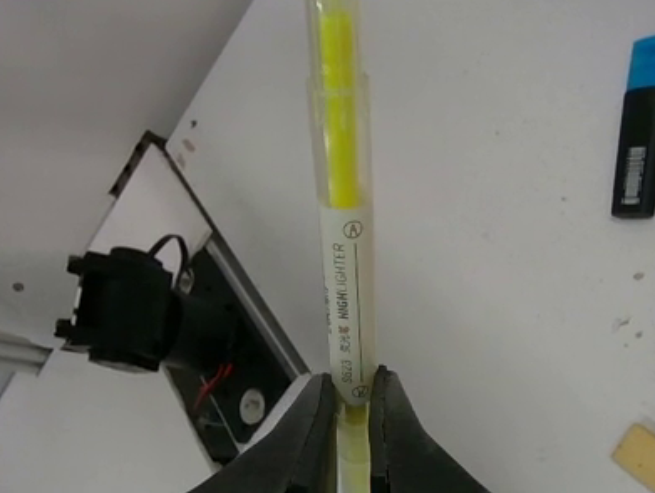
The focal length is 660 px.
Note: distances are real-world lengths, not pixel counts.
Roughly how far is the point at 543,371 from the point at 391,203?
7.14 inches

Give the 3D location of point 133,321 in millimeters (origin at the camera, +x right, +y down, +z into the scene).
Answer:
(-139, 54, 485)

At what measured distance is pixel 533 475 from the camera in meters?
0.36

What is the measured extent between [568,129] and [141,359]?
1.119 ft

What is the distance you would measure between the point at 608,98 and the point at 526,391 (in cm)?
18.4

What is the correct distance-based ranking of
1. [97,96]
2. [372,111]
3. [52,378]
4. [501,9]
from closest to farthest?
[501,9], [372,111], [97,96], [52,378]

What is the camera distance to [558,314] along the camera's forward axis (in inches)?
14.82

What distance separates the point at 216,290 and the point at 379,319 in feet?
0.66

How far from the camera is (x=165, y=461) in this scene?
0.60 metres

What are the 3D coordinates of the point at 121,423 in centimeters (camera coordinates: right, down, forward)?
(-20.8, 18.0, 67.5)

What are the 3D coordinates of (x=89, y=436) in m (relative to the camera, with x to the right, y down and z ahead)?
(-0.253, 0.203, 0.711)

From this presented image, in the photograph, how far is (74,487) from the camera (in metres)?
0.70

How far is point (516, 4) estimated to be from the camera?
0.47 m

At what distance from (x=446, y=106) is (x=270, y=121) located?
209mm

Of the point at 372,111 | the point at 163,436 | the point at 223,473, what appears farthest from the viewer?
the point at 163,436

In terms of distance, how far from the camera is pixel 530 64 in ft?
1.46

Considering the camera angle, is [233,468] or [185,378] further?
[185,378]

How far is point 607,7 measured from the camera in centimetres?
41.4

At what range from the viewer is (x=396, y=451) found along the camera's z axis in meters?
0.09

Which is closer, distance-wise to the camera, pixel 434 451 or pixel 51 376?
pixel 434 451

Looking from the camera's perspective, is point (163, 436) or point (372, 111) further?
point (163, 436)

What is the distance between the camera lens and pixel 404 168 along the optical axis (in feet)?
1.64

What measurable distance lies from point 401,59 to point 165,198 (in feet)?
1.05
